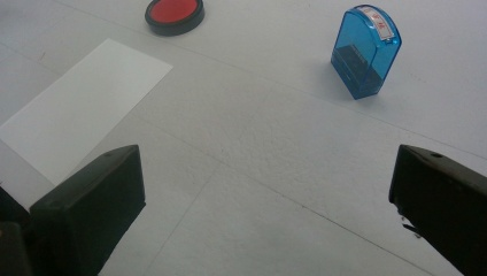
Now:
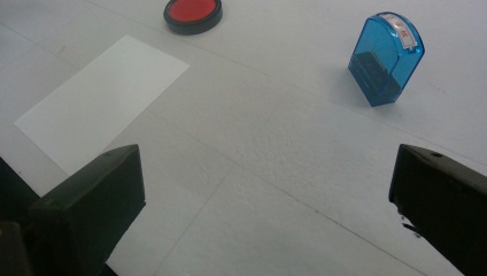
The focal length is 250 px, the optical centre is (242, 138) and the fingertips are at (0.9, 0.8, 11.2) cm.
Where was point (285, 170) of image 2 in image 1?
[271, 167]
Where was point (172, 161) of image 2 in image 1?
[157, 163]
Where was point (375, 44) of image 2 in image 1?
[354, 37]
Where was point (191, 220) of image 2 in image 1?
[177, 221]
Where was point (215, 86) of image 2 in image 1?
[199, 86]
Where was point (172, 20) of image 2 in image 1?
[154, 21]
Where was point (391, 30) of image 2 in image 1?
[368, 22]
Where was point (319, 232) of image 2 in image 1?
[306, 227]
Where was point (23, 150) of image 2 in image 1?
[4, 159]
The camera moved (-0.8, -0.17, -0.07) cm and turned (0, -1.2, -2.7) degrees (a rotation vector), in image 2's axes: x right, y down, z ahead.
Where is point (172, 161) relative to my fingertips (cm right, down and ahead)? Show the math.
Same point in image 1: (157, 163)
Lens distortion: small
With the camera's turn undone = (157, 163) rotated by (0, 1.2, 2.7) degrees = (162, 159)
Shift in x = 162 - 172 = -10 px
Pixels from centre = 162 - 242 = -80 px
Depth = (focal length * move right - pixels from centre * move ahead) / shift = (250 * (-0.8) - (-80) * (-0.07)) / (-10) = (-200 - 5.6) / (-10) = -205.6 / (-10) = 20.6 cm
Right of the camera = (x - centre x) * depth / focal length = (172 - 242) * 20.6 / 250 = -5.8 cm
Down from the camera = (y - centre y) * depth / focal length = (161 - 138) * 20.6 / 250 = 1.9 cm
Offset = (right, down, depth) - fingertips = (-5.8, 1.9, 20.6) - (0.9, 0.8, 11.2) = (-6.7, 1.1, 9.4) cm
Between the fingers? no
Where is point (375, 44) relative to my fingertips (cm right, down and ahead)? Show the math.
Same point in image 1: (354, 37)
Lens distortion: small
With the camera's turn undone = (354, 37) rotated by (0, 1.2, 2.7) degrees = (365, 42)
Shift in x = 365 - 375 = -10 px
Pixels from centre = 365 - 242 = 123 px
Depth = (focal length * move right - pixels from centre * move ahead) / shift = (250 * (-0.8) - 123 * (-0.07)) / (-10) = (-200 - (-8.61)) / (-10) = -191.39 / (-10) = 19.1 cm
Right of the camera ≈ 10.3 cm
Down from the camera ≈ -7.3 cm
Offset = (right, down, depth) - fingertips = (10.3, -7.3, 19.1) - (0.9, 0.8, 11.2) = (9.4, -8.1, 7.9) cm
Between the fingers? no
